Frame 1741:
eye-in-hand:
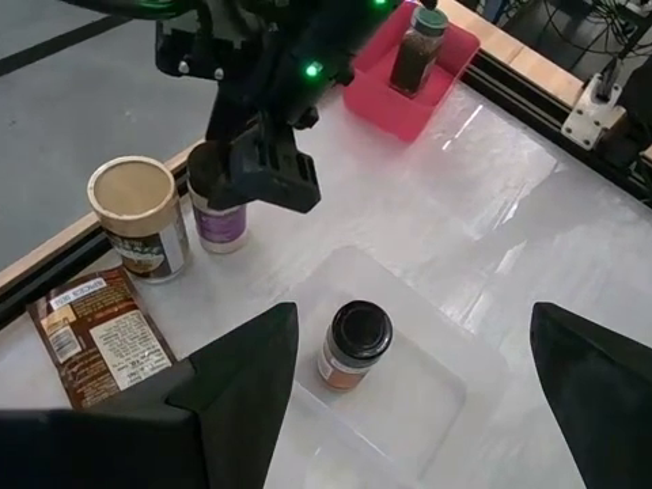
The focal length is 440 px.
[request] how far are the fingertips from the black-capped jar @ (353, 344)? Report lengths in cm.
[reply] 20.3 centimeters
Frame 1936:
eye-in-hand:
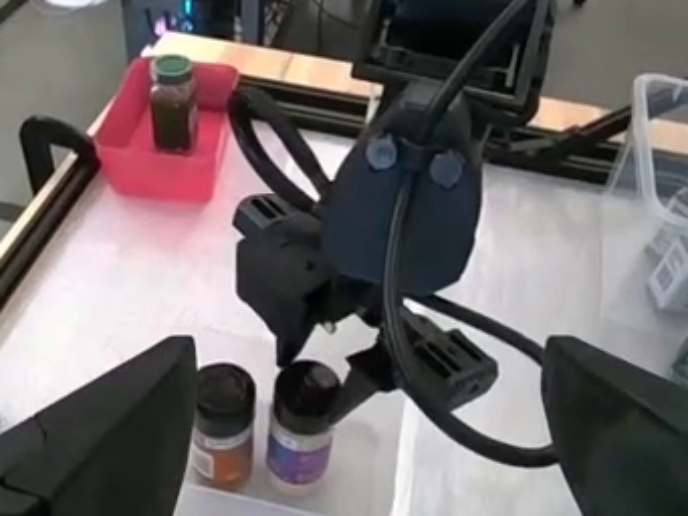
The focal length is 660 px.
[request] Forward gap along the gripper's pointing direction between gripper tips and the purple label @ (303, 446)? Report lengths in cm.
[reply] 26.6 centimeters
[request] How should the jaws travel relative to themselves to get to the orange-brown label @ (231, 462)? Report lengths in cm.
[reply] left 7.0 centimeters / down 23.2 centimeters / forward 27.6 centimeters
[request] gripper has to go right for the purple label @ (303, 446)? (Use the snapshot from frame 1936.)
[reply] no
